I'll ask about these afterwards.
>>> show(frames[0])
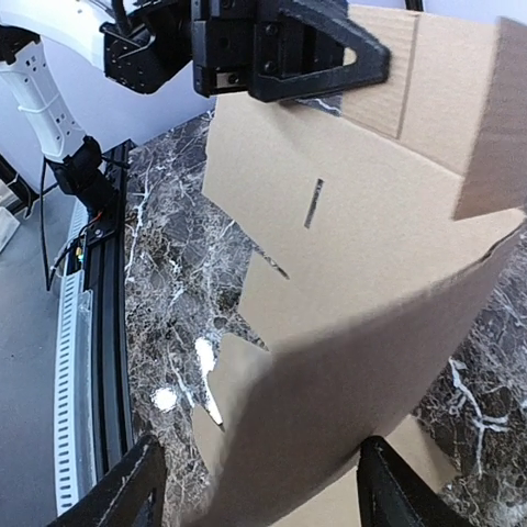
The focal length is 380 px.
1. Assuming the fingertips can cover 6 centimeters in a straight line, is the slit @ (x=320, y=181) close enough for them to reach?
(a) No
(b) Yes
a
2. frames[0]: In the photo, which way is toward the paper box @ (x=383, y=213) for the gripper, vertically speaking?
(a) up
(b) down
a
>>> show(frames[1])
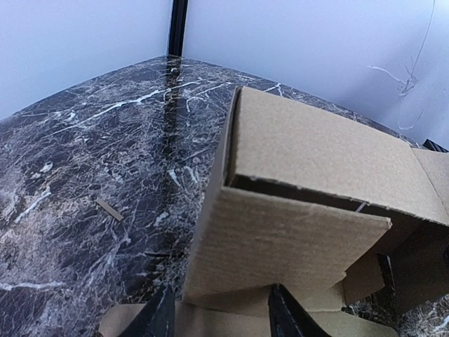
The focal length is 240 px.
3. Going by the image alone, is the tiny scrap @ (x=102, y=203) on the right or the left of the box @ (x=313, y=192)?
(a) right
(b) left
b
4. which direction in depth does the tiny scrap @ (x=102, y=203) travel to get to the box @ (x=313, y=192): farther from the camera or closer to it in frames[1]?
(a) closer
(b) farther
a
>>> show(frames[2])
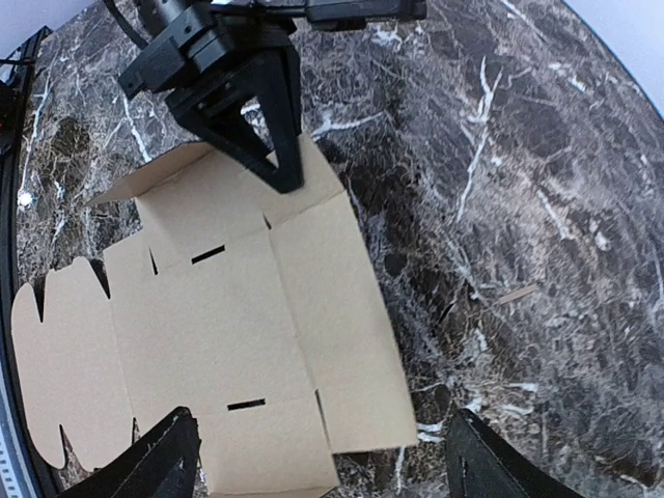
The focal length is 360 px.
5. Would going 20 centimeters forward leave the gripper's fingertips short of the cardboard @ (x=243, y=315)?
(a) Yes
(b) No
b
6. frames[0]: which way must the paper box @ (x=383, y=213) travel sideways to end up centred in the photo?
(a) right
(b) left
b
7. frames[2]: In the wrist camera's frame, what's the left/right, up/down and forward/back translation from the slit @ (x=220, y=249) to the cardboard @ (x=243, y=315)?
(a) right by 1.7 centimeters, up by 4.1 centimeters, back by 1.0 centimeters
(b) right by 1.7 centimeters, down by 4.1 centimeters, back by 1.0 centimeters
b
